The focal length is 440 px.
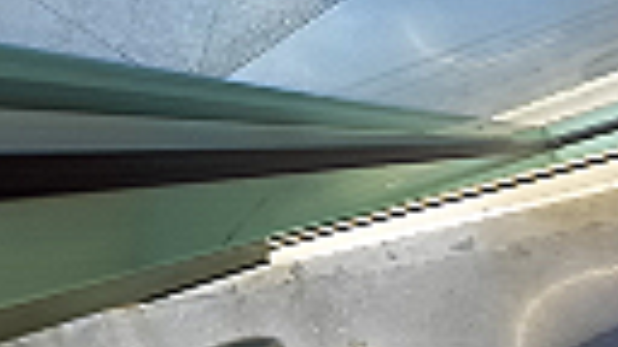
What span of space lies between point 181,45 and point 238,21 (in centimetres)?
21.8

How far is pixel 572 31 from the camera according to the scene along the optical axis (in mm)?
838

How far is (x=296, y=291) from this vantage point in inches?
53.00

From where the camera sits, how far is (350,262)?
1226 mm

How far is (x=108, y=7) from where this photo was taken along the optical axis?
1.347 metres

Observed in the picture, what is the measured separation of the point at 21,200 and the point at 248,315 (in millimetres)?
1433

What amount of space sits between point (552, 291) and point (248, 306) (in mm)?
920

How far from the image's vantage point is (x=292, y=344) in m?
1.372

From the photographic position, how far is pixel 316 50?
1.065m

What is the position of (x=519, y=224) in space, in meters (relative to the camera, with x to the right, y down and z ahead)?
(0.464, 0.112, 0.966)

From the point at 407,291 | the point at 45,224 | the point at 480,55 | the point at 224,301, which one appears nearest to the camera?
the point at 45,224

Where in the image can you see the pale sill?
[374,228]

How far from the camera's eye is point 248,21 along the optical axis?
112.4 centimetres

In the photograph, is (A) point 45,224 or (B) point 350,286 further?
(B) point 350,286

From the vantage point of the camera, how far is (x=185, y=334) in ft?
5.490

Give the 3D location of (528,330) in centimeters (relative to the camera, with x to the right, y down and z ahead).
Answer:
(48.9, 35.1, 97.4)

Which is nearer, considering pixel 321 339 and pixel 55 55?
pixel 55 55

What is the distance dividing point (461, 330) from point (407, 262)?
20.0 cm
